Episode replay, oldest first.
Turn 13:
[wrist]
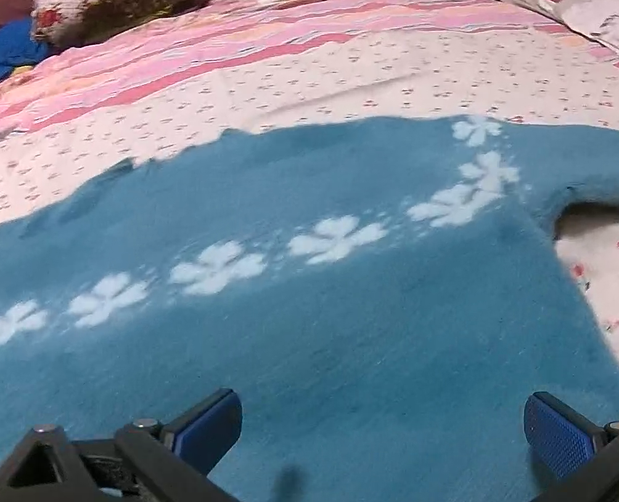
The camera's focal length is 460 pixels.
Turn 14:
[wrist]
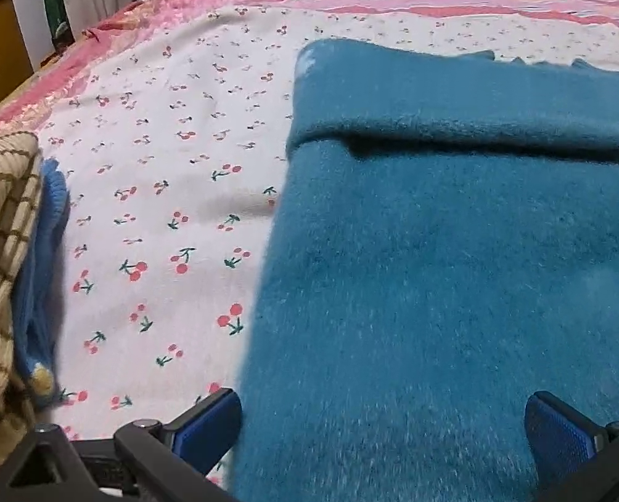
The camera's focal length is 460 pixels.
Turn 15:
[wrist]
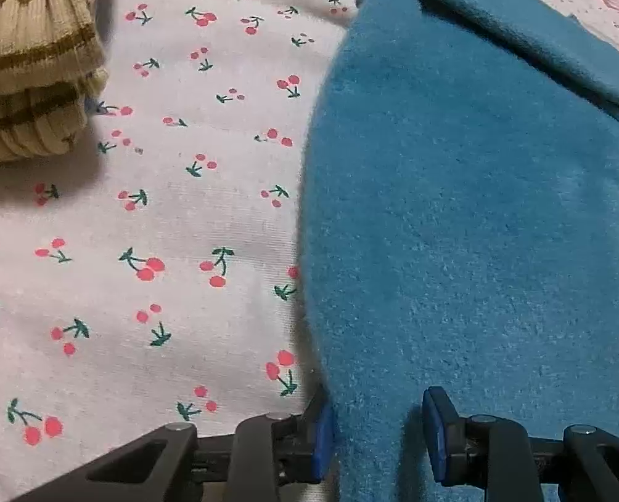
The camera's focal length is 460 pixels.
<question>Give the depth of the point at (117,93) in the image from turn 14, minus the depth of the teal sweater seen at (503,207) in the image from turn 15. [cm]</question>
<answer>26.7 centimeters</answer>
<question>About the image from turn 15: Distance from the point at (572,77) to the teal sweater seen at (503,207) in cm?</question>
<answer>17.0 centimeters</answer>
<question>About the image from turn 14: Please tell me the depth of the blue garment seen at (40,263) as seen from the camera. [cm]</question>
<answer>23.9 centimeters</answer>
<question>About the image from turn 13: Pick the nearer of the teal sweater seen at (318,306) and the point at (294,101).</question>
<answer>the teal sweater seen at (318,306)</answer>
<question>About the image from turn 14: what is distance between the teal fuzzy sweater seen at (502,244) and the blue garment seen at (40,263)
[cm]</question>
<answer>25.2 centimeters</answer>
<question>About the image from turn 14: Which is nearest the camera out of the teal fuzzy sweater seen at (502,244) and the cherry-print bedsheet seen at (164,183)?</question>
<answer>the teal fuzzy sweater</answer>
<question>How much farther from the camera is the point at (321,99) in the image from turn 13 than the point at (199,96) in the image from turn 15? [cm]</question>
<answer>26.7 centimeters</answer>
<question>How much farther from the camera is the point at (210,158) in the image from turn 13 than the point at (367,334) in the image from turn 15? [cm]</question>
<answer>21.4 centimeters</answer>
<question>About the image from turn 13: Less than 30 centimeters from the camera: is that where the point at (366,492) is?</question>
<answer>yep</answer>
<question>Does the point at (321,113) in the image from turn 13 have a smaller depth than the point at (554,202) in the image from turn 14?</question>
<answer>nope</answer>
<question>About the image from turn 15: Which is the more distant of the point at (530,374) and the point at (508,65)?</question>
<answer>the point at (508,65)</answer>
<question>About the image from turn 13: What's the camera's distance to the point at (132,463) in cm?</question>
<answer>7.9 centimeters</answer>
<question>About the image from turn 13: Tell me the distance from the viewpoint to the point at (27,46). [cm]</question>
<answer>140.3 centimeters</answer>
